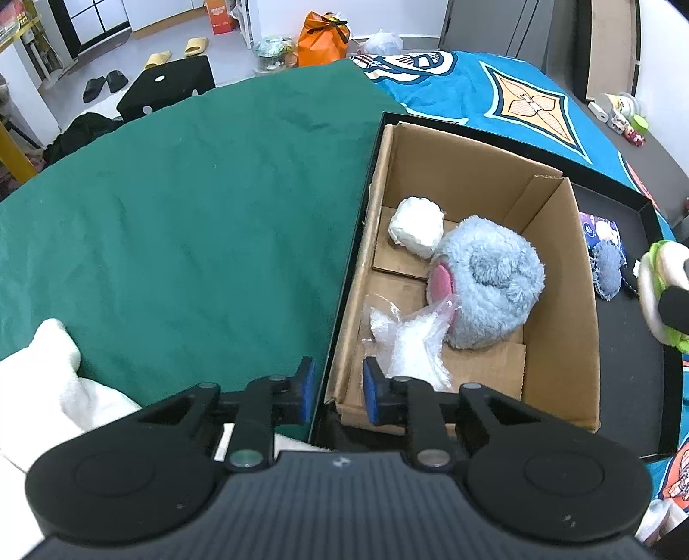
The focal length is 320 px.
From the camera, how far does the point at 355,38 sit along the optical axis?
1.08 m

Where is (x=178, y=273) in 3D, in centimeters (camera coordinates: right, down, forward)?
(-14.9, -1.3, 27.3)

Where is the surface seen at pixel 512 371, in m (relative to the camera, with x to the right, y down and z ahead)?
(0.136, 0.066, 0.220)

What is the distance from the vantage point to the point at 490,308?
18.7cm

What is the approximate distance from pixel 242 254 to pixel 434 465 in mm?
257

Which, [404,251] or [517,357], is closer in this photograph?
[517,357]

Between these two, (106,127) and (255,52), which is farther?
(255,52)

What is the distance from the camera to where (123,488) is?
4.2cm

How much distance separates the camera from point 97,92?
44.03 inches

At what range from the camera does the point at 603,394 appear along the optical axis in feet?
0.72

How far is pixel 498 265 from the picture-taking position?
19.0 centimetres

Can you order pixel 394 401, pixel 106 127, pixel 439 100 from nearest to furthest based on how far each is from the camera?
1. pixel 394 401
2. pixel 439 100
3. pixel 106 127

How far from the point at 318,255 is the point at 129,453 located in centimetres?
23.8

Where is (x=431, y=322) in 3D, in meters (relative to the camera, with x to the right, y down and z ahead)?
(0.055, 0.021, 0.186)

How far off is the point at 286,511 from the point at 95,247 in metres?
0.37

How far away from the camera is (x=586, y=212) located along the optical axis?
0.30 metres

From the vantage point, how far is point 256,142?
33.9 cm

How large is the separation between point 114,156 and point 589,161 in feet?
2.27

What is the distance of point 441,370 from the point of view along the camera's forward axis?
0.597ft

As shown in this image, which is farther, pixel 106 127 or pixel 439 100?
pixel 106 127

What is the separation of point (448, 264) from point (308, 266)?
124mm

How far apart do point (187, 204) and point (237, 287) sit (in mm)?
119

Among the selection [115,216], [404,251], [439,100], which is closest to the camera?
[404,251]
